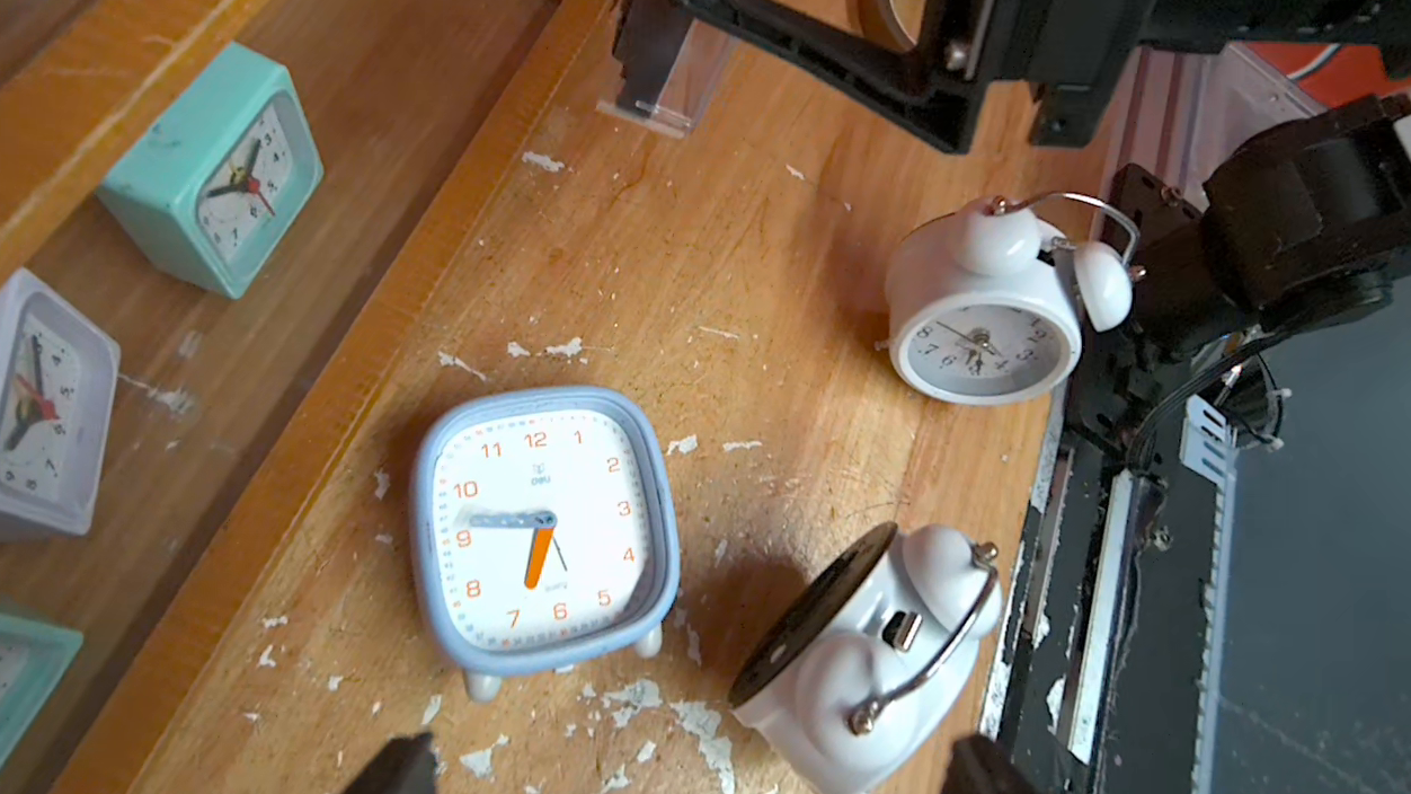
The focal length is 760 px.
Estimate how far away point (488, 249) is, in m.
0.33
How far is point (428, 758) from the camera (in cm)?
9.2
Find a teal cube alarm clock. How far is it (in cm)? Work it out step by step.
Pixel: (221, 171)
Opposite edges: (151, 261), (298, 99)
Span in pixels = √((298 - 151)² + (261 - 99)²) = 219 px
Actual span ≈ 6.9 cm
Distance from the camera = focal length · actual span / span in pixels = 760 · 6.9 / 219 = 23.9 cm
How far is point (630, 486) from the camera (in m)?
0.29
